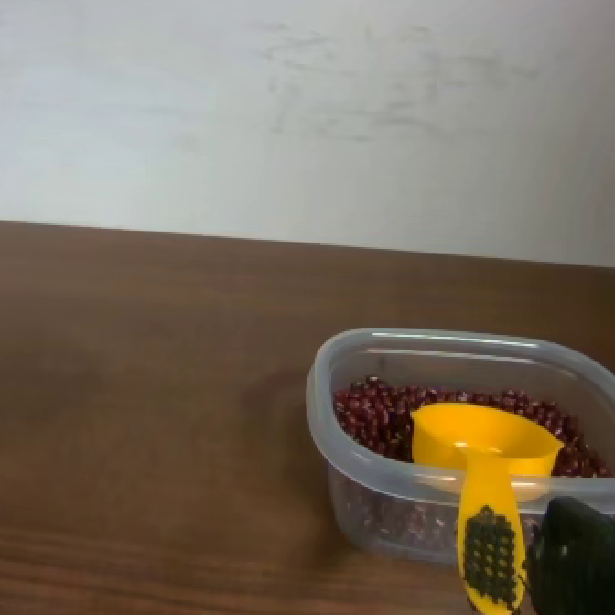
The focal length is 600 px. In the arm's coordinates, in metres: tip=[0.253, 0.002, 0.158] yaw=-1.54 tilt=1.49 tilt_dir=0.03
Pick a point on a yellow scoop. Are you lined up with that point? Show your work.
Yellow scoop: pixel (458, 449)
Spot straight below the gripper: below the picture
Gap right in the picture ≈ 0.092 m
Gap up in the picture ≈ 0.129 m
Picture right, in the arm's axes = (cos(yaw), sin(yaw)) = (cos(-1.54), sin(-1.54)) = (0.031, -1.000)
Picture up, in the arm's axes = (-sin(yaw), cos(yaw)) = (1.000, 0.031)
Move = gap right · picture right + gap up · picture up = 0.092 · (0.031, -1.000) + 0.129 · (1.000, 0.031) = (0.132, -0.088) m
New position = tip + move = (0.253, 0.002) + (0.132, -0.088) = (0.385, -0.086) m
Distance to move = √(0.132² + (-0.088)²) = 0.159 m
Lined up (within 0.02 m)? 0.159 ≥ 0.02, so no
